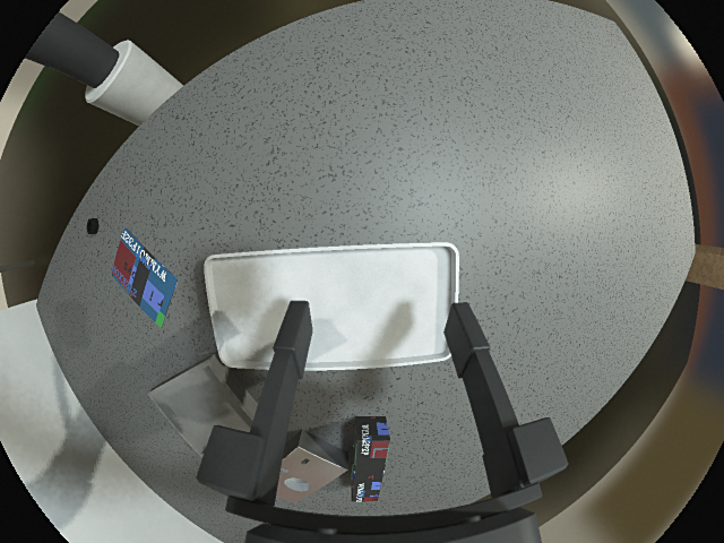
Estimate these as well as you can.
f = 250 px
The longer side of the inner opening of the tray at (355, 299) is 17.5 cm.
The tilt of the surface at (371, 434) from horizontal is 89 deg.
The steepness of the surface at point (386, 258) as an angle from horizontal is 0 deg.
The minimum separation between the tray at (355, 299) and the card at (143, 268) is 3.7 cm.
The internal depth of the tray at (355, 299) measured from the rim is 0.8 cm.
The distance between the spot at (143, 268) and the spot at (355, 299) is 19.0 cm.
